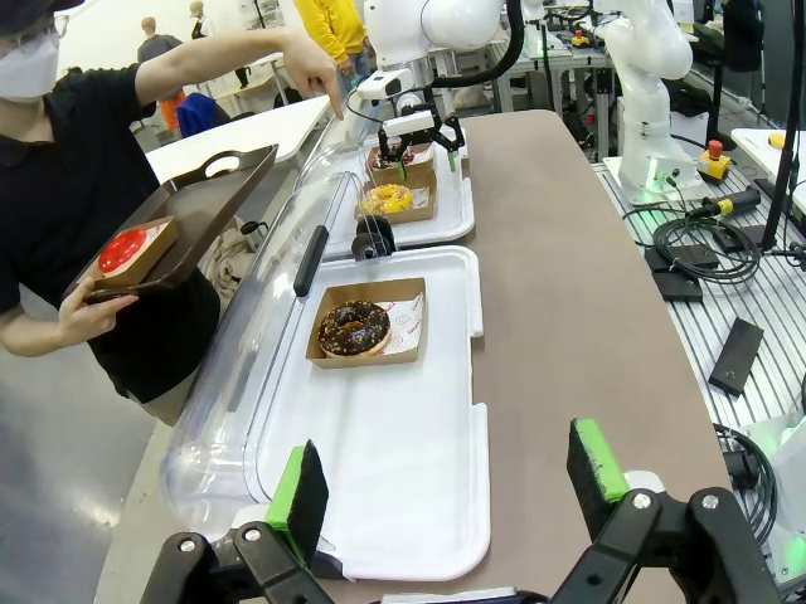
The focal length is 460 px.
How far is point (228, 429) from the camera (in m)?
0.511
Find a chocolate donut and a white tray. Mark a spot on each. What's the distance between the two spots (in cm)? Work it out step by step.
Chocolate donut: at (357, 330), depth ≈ 56.7 cm
White tray: at (398, 430), depth ≈ 47.8 cm
Offset across the image ≈ 11.6 cm
Depth offset = 56.7 − 47.8 = 8.9 cm
Distance = √(offset across the image² + depth offset²) = √(11.6² + 8.9²) = 14.6 cm
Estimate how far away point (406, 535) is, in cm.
39.0
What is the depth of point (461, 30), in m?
0.574
